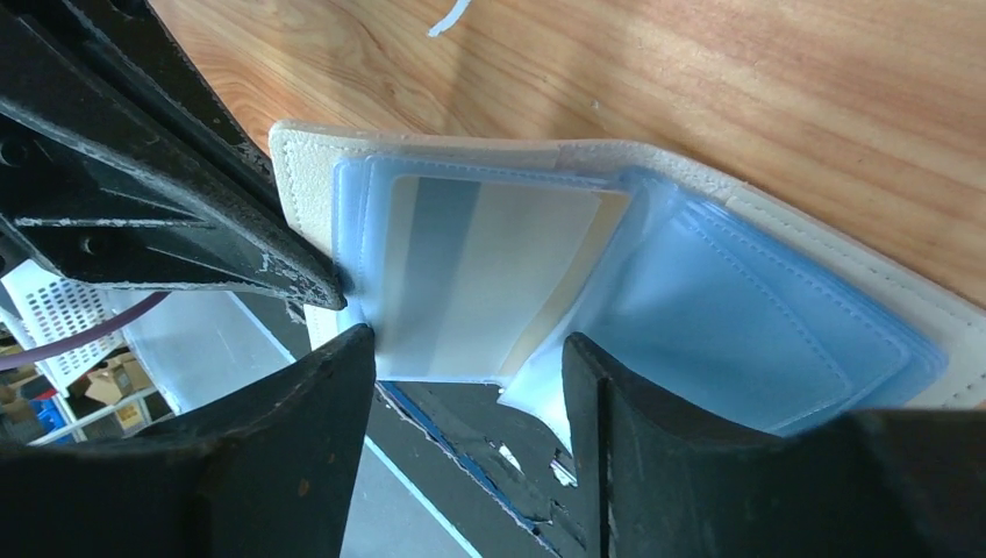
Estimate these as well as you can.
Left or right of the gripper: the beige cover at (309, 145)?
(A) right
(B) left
(B) left

